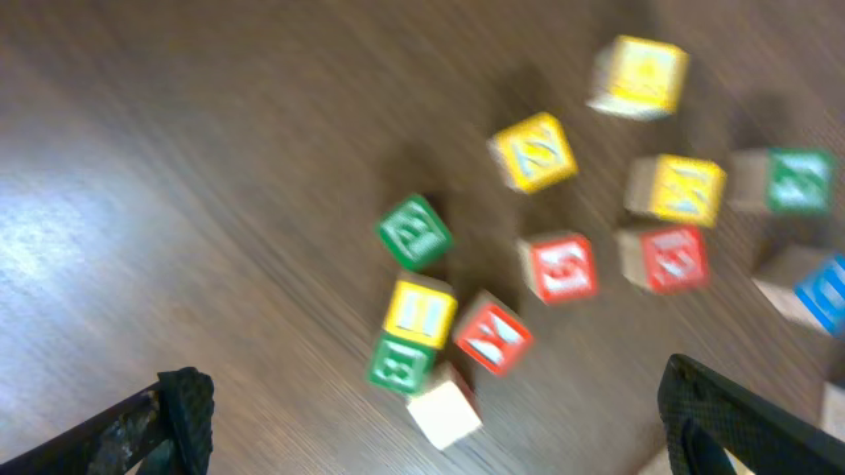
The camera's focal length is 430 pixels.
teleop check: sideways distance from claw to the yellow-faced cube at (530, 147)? Right: 0.055 metres.
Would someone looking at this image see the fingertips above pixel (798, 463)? Yes.
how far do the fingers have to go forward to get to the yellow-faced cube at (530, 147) 0.146 metres.
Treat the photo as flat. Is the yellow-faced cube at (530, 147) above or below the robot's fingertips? Above.
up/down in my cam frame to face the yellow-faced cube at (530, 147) Up.
